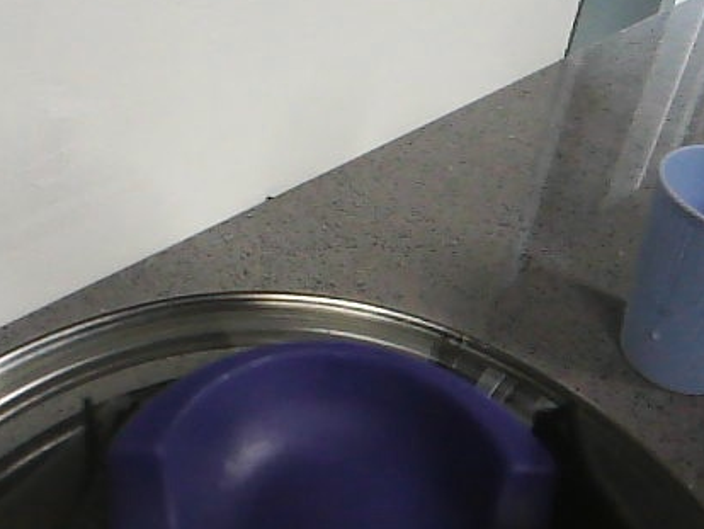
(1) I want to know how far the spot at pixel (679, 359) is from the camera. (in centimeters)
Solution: 41.0
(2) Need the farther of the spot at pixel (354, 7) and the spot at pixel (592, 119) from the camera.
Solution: spot at pixel (592, 119)
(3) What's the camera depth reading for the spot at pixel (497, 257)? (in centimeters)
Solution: 49.5
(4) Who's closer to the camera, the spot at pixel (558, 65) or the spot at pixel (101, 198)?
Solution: spot at pixel (101, 198)
